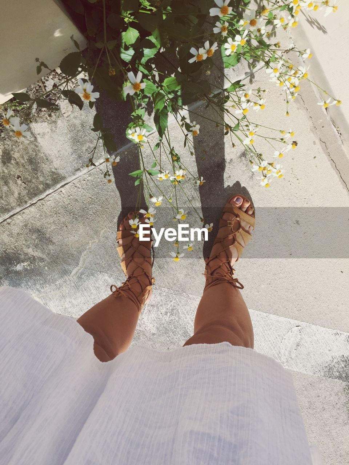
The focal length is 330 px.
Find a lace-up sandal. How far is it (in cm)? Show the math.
Pixel: (134, 263)
Endpoints: (129, 213), (139, 312)
Span in the image = √((139 - 129)² + (312 - 213)²) = 100 px
Physical span ≈ 25.2 cm
Depth = focal length · physical span / span in the image = 330 · 25.2 / 100 = 83.2 cm
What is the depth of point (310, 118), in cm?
83.4
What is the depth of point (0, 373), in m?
0.400
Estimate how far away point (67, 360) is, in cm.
42.7
